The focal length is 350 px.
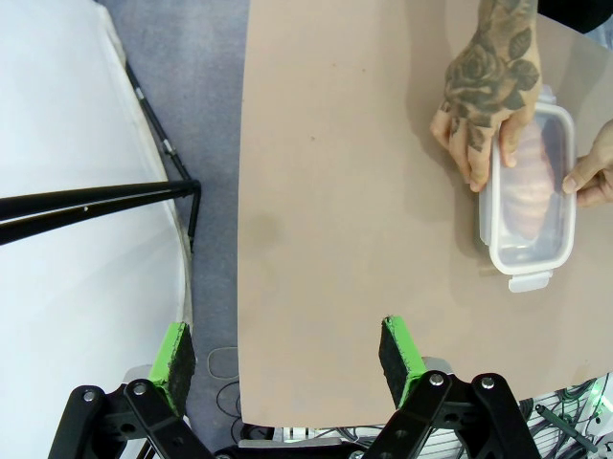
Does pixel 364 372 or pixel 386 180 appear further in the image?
pixel 364 372

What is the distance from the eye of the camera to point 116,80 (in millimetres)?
1011

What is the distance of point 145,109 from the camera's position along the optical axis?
1115 mm

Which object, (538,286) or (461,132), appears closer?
(461,132)

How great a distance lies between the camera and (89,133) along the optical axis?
0.802 metres

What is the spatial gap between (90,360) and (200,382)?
853mm

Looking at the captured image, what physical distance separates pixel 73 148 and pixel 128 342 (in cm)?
51.8

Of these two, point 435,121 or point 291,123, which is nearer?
point 435,121

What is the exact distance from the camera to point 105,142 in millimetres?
882

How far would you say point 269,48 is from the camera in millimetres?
338

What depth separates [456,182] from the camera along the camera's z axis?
0.377 metres

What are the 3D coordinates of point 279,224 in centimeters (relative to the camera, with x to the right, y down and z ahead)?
(-3.0, -1.1, 37.7)

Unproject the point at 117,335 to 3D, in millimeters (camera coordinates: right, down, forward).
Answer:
(-471, 251, 754)

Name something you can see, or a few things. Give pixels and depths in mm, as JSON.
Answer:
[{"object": "bread", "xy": [532, 183], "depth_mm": 342}]

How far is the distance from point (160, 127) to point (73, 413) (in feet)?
4.054

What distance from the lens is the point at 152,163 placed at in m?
1.158

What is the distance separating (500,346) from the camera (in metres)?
0.428

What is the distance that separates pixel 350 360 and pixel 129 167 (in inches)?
36.70
